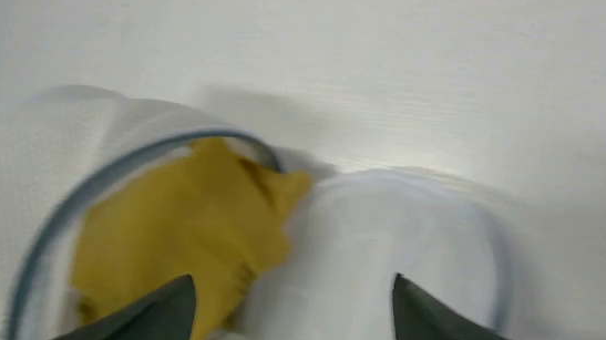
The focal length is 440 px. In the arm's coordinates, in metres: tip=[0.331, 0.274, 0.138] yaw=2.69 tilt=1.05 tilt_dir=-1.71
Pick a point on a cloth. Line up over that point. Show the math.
Cloth: at (203, 216)
Spot straight below the gripper: (400, 282)
Error right in the picture ≈ -0.090 m
Error up in the picture ≈ 0.036 m
Picture right, in the arm's axes = (cos(yaw), sin(yaw)) = (cos(2.69), sin(2.69)) = (-0.900, 0.436)
Picture up, in the arm's axes = (-sin(yaw), cos(yaw)) = (-0.436, -0.900)
Move = error right × picture right + error up × picture up = -0.090 × (-0.900, 0.436) + 0.036 × (-0.436, -0.900) = (0.065, -0.072) m
New position = tip + move = (0.331, 0.274) + (0.065, -0.072) = (0.396, 0.202) m
Distance to move = √(0.065² + (-0.072)²) = 0.097 m
Lined up already (within 0.02 m)? 0.097 ≥ 0.02, so no
